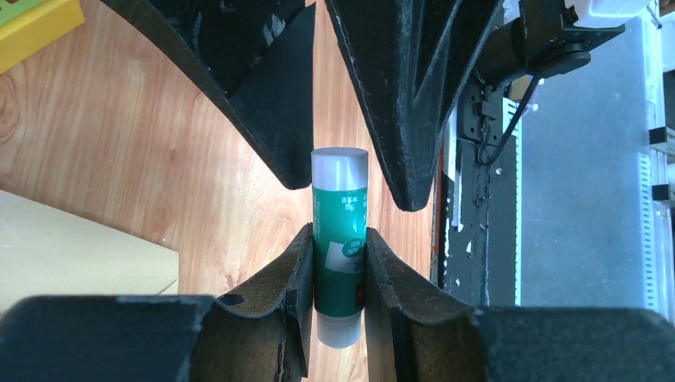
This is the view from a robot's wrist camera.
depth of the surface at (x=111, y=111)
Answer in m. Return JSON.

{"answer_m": 0.244}

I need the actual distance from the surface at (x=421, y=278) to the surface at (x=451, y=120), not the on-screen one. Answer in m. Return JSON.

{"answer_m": 0.350}

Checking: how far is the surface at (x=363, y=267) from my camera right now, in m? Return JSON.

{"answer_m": 0.122}

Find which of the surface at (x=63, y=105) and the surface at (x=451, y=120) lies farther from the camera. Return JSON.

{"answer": "surface at (x=451, y=120)"}

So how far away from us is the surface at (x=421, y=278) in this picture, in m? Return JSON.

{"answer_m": 0.091}

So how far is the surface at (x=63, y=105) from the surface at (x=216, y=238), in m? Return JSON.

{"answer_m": 0.137}

